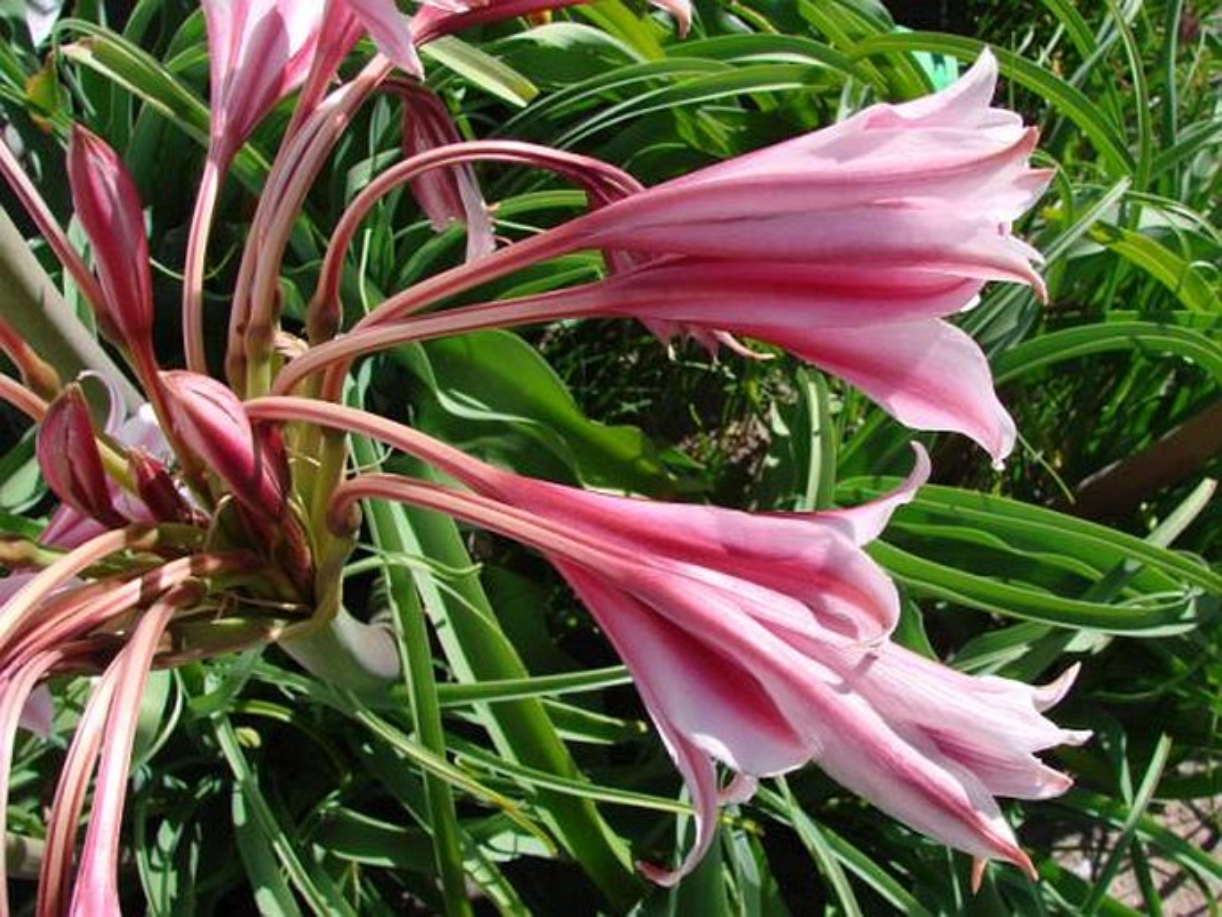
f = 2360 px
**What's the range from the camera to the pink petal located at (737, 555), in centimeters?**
48.6 centimeters

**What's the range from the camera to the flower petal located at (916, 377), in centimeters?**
50.4 centimeters

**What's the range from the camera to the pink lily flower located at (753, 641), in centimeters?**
47.2 centimeters

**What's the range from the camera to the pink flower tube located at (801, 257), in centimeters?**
48.6 centimeters

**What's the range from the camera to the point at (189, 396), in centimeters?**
50.4 centimeters

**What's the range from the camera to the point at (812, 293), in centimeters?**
49.2 centimeters

